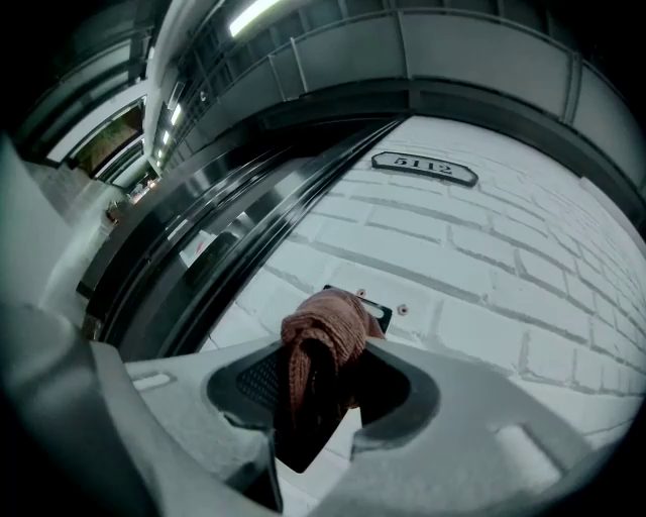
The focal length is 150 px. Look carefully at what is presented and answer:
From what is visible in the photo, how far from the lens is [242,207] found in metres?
0.793

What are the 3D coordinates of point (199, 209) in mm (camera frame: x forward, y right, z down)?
(794, -803, -309)

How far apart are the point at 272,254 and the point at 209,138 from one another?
3.981m

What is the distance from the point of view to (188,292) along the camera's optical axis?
0.566ft

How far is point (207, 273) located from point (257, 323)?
0.341 feet

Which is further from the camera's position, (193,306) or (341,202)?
(341,202)

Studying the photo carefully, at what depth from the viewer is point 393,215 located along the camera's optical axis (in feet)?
0.759

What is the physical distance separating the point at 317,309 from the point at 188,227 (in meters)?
1.065

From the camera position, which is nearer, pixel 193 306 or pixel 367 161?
pixel 193 306

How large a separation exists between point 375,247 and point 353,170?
26.0 cm

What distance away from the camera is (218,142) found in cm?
155.4

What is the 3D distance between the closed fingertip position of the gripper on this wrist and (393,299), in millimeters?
96

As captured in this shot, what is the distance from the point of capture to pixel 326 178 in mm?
307

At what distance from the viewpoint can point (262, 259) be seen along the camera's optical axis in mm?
222

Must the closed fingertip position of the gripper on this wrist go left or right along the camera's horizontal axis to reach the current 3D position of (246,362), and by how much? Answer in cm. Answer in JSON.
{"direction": "left", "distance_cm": 2.9}

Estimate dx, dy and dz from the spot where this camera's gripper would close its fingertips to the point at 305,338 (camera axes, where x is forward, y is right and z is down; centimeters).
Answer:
(-3.3, -0.3, -1.1)

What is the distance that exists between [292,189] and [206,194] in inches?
41.91

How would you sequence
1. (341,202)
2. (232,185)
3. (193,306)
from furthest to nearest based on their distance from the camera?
(232,185) > (341,202) > (193,306)

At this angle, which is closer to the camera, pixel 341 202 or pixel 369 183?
pixel 341 202

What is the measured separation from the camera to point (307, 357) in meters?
0.074

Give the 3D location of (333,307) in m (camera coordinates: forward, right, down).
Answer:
(0.089, 0.005, 0.030)

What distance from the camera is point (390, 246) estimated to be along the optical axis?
0.647ft

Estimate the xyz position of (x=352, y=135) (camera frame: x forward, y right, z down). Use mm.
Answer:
(468, 104, -448)

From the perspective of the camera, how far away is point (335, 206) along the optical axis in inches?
10.81

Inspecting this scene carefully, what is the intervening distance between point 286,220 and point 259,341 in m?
0.204

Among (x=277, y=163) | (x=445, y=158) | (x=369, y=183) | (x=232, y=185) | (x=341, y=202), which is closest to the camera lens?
(x=341, y=202)

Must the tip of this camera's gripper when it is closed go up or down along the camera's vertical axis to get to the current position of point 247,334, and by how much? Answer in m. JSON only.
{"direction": "down", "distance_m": 0.042}
